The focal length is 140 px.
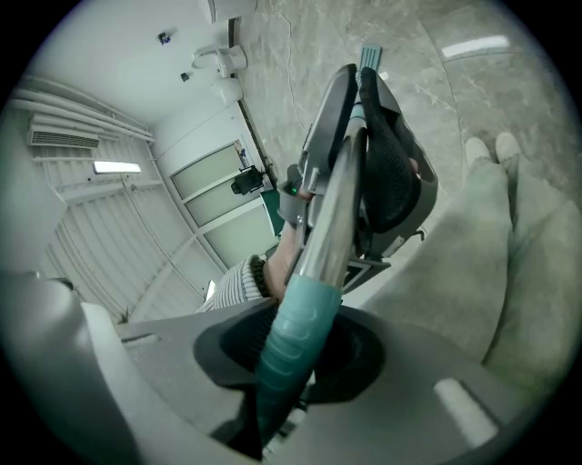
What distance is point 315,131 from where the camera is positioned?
111 mm

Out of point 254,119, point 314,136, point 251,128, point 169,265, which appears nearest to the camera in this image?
point 314,136

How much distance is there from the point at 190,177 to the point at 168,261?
2261mm

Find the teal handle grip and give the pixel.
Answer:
(296, 350)

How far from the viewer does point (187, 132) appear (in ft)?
8.247

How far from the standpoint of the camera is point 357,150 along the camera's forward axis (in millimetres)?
101

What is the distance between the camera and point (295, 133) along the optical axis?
1.372 metres

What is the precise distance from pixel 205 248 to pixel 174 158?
2.680 m

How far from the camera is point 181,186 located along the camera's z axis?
3.035m

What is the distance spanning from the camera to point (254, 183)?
3304 mm

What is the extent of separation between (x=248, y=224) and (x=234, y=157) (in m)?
1.920

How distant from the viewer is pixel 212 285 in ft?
9.303

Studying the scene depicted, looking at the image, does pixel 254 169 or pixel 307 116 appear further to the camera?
pixel 254 169

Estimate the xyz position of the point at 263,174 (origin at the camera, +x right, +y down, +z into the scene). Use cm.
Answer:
(-74.0, -145.6, 329.8)

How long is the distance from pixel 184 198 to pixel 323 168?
435.8 centimetres

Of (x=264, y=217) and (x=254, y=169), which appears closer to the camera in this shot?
(x=254, y=169)

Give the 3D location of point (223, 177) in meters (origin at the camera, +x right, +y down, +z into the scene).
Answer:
(-1.852, -1.464, 3.316)

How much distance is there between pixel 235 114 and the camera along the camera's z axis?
2731mm
